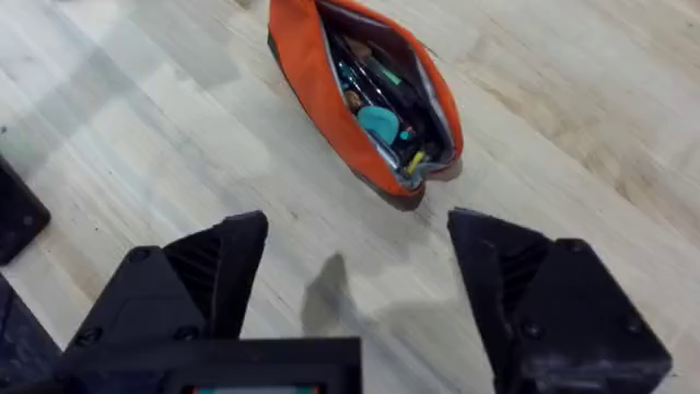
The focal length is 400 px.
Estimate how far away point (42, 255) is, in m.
0.39
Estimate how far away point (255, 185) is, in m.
0.39
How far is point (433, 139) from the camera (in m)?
0.35
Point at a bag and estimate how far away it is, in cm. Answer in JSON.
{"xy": [366, 92], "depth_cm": 35.8}
